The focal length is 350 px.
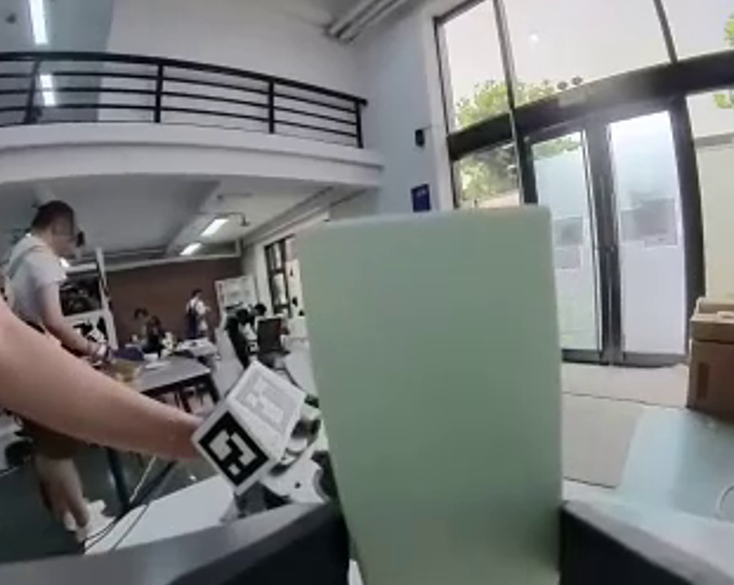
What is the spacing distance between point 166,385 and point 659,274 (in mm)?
3544

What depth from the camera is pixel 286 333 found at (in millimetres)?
6565

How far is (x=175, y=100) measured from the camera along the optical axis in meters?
3.414

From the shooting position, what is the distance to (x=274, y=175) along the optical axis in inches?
151.05

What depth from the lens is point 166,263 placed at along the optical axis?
679.6cm

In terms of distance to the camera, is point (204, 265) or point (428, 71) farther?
point (204, 265)

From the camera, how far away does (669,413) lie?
1.662m

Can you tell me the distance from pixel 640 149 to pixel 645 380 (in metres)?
2.025

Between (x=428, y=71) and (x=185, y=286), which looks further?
(x=185, y=286)

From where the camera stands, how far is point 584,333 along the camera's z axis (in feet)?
9.823

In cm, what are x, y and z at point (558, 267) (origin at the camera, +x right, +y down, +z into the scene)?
(186.6, -27.5, 315.9)

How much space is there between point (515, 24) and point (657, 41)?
1573 mm

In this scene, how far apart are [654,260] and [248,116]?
14.331ft

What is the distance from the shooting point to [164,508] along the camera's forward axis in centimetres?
51.4

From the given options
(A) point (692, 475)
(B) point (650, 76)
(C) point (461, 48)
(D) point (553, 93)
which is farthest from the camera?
(C) point (461, 48)

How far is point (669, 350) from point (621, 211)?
1.330 m

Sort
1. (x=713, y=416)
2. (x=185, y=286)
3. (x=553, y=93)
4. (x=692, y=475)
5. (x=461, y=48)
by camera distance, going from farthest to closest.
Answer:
(x=185, y=286) > (x=461, y=48) > (x=553, y=93) > (x=713, y=416) > (x=692, y=475)

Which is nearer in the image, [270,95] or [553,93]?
[553,93]

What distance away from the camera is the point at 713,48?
172.4cm

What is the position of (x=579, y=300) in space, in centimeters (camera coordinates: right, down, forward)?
(202.6, 5.3, 300.3)

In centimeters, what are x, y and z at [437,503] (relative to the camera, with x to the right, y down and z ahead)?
(1.4, 4.8, 7.1)

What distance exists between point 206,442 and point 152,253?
24.803 ft

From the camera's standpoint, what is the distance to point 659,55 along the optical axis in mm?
2106
